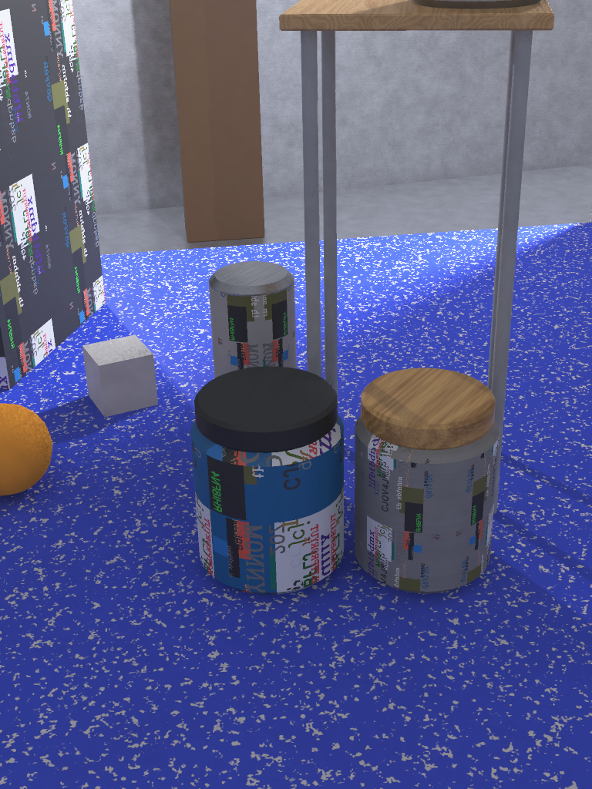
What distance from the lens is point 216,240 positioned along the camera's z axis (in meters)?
3.486

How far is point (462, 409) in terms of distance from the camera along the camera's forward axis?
0.538 m

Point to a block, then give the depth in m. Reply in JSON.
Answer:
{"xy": [120, 375], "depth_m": 0.760}

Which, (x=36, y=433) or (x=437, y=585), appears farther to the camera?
(x=36, y=433)

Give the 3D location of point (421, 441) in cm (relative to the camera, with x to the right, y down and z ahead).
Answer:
(6.3, 2.3, 52.7)

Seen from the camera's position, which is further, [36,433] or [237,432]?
[36,433]

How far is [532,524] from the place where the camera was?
630mm

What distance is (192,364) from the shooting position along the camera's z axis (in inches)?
33.39

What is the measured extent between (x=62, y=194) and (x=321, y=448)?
1.419ft

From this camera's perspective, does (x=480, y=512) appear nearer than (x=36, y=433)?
Yes

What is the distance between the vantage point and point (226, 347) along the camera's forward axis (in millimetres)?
644

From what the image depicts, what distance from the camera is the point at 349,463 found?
70.0 cm

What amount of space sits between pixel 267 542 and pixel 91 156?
3.357 metres

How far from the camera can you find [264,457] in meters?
0.533

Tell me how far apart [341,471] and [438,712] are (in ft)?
0.451

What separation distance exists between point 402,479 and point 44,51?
48.9 cm

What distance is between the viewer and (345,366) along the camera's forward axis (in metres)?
0.838

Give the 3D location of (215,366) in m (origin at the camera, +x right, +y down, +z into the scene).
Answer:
(-0.051, -0.018, 0.663)
